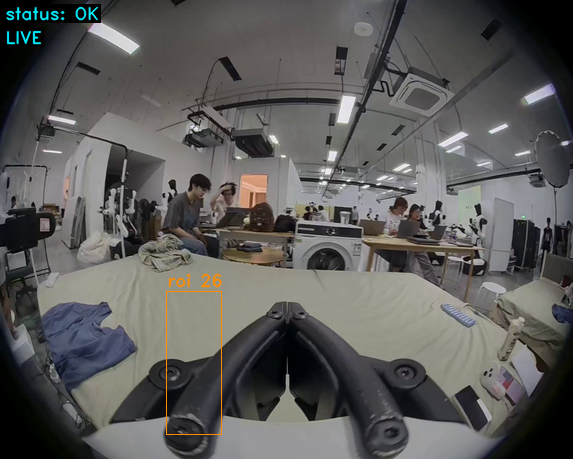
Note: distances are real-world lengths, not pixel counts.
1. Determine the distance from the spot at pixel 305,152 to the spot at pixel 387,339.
8613 mm
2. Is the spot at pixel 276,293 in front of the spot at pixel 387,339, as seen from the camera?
no
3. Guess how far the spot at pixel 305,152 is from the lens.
7879 mm
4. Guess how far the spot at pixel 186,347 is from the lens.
312 mm
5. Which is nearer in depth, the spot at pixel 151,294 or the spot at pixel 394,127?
the spot at pixel 151,294
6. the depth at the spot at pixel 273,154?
6478 mm
